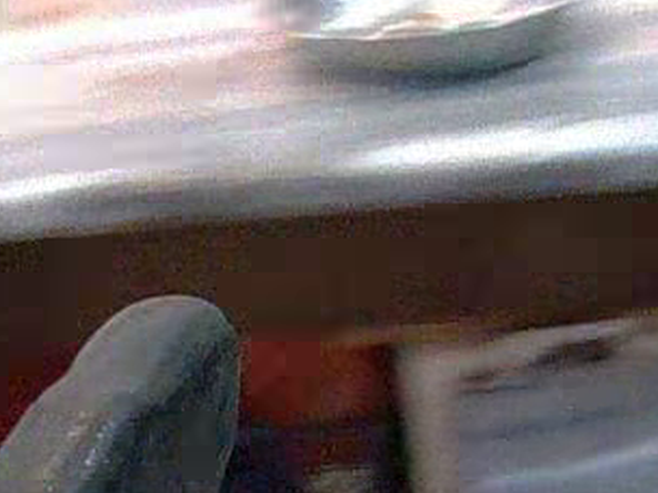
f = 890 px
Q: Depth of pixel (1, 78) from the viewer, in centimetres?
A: 48.0 centimeters
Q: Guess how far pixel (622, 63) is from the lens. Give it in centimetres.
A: 39.2 centimeters
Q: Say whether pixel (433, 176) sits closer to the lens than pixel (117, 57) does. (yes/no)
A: yes
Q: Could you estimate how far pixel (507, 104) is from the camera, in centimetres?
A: 36.1 centimeters
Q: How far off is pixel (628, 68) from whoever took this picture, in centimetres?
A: 38.5 centimeters
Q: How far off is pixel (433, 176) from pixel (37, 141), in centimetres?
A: 17.4 centimeters
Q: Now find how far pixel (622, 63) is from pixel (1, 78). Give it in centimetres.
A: 31.1 centimeters
